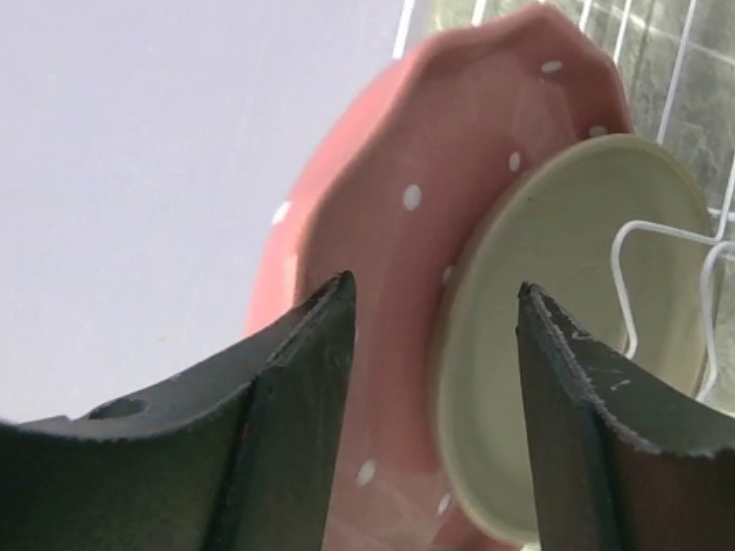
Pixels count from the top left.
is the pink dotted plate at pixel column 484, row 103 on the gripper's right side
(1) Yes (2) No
(1)
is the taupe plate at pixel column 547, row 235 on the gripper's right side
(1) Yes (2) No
(1)
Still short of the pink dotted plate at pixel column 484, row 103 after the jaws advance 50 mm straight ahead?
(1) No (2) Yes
(2)
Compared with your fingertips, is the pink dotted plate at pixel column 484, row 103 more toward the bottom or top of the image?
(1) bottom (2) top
(2)
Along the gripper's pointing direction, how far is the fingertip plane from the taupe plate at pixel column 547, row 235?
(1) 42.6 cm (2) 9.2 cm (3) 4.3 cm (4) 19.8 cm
(3)
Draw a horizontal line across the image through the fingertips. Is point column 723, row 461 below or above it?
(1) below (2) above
(1)
